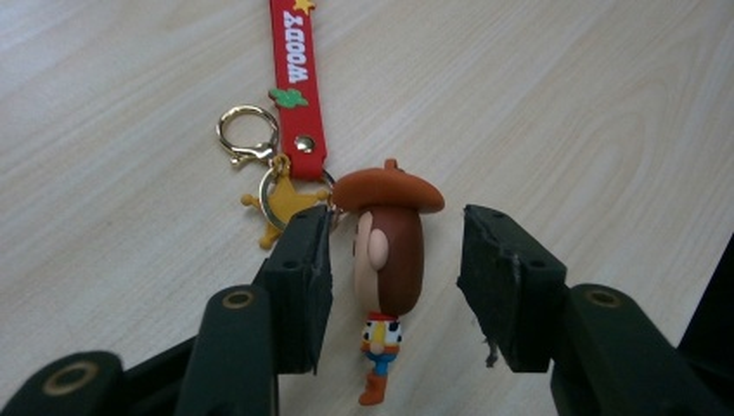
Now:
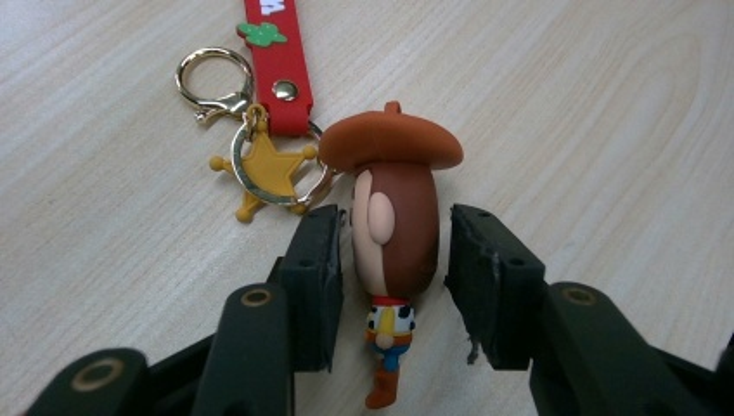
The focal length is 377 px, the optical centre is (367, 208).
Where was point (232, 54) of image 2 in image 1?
[263, 112]
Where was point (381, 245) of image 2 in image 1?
[377, 271]
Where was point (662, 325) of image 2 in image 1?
hidden
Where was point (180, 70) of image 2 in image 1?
[221, 122]
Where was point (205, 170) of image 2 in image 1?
[235, 204]
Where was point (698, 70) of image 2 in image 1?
[642, 142]
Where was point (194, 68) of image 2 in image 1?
[232, 121]
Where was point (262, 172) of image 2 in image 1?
[283, 208]
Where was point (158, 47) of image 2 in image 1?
[203, 103]
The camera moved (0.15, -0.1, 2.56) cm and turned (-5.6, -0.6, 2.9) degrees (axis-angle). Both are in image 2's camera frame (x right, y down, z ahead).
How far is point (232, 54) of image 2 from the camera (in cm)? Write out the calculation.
In image 1: (263, 112)
Lens distortion: small
Corrected for the turn = (263, 112) rotated by (5.6, 0.6, -2.9) degrees = (258, 78)
Parallax in x = 258 - 232 = 26 px
Pixels from centre = 258 - 367 = -109 px
Depth = (focal length * move right - pixels from centre * move ahead) / parallax = (377 * 0.15 - (-109) * 2.56) / 26 = (56.55 - (-279.04)) / 26 = 335.59 / 26 = 12.9 cm
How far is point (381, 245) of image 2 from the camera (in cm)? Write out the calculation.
In image 1: (377, 271)
Lens distortion: small
Corrected for the turn = (377, 271) rotated by (5.6, 0.6, -2.9) degrees = (383, 233)
Parallax in y = 233 - 245 = -12 px
Pixels from centre = 233 - 208 = 25 px
Depth = (focal length * move down - pixels from centre * move ahead) / parallax = (377 * (-0.1) - 25 * 2.56) / (-12) = (-37.7 - 64) / (-12) = -101.7 / (-12) = 8.5 cm
